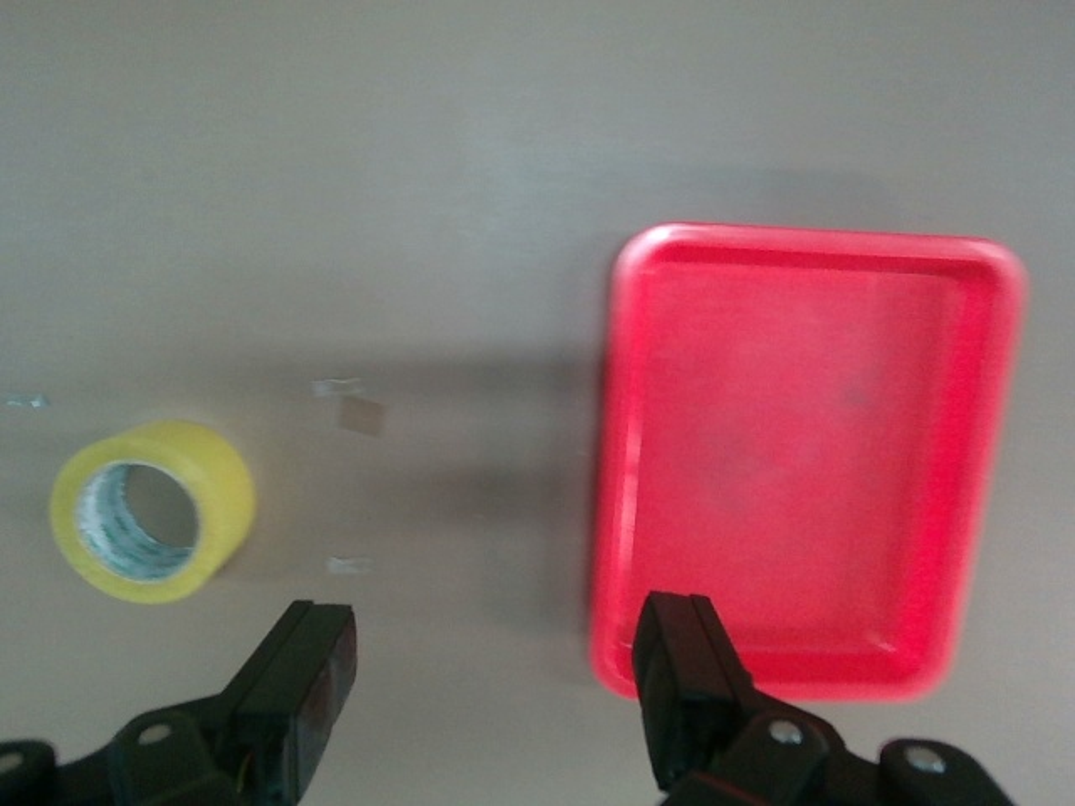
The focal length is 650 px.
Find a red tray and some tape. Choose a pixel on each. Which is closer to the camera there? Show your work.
Red tray: at (805, 242), depth ≈ 41.2 cm
Tape: at (150, 509), depth ≈ 45.4 cm
Compare the depths: 41.2 < 45.4
Closer to the camera: red tray
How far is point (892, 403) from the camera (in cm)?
45.7
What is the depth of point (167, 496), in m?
0.452
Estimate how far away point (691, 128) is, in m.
0.414
